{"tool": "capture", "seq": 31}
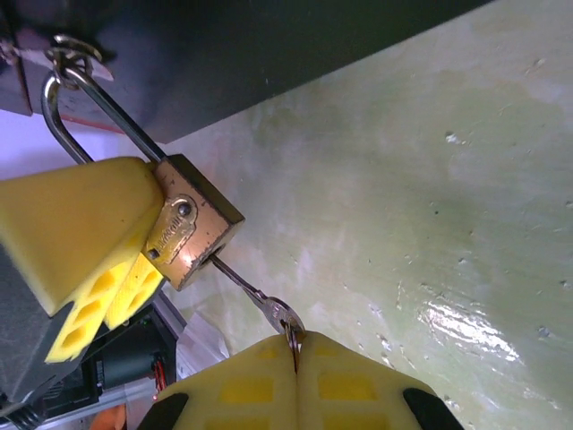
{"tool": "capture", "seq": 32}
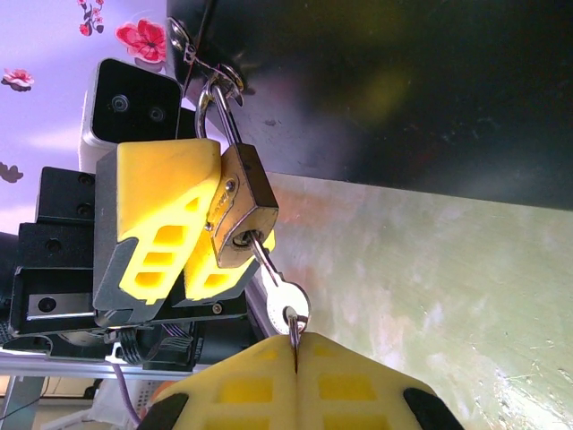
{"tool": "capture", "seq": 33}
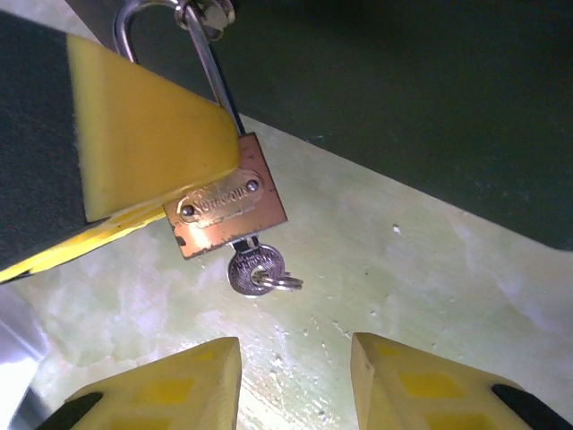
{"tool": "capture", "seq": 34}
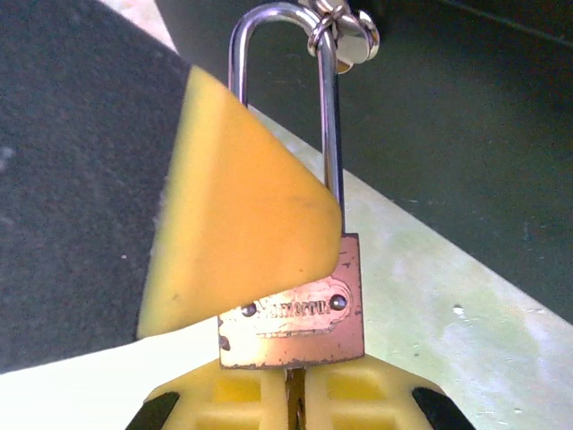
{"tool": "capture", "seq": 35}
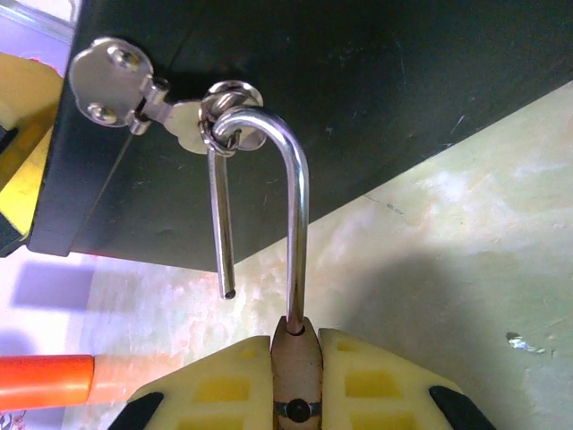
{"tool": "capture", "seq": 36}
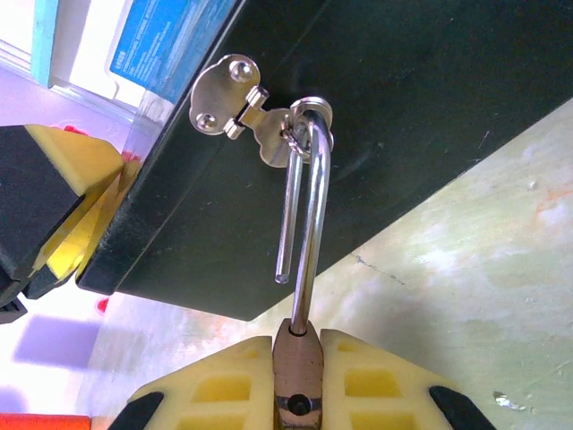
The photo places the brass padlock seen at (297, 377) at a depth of 0.076 m.
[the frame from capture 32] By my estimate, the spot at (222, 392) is 0.070 m from the camera.
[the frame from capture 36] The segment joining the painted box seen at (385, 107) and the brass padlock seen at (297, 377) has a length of 0.069 m.
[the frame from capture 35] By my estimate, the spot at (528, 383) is 0.068 m from the camera.
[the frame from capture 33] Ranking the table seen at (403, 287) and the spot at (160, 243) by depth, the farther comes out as the spot at (160, 243).
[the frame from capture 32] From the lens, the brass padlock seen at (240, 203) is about 0.094 m away.
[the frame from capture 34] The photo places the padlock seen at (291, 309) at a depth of 0.068 m.
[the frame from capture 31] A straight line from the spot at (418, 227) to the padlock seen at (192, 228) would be 0.071 m long.
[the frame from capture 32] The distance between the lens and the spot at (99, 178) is 0.133 m.
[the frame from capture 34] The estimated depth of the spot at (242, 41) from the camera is 0.079 m.
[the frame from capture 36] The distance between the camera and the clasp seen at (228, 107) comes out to 0.081 m.
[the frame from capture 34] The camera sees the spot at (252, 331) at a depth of 0.067 m.
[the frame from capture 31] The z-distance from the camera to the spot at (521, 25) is 0.084 m.
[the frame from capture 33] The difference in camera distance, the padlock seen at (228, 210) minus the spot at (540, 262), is -0.037 m.
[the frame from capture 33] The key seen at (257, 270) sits 0.098 m from the camera.
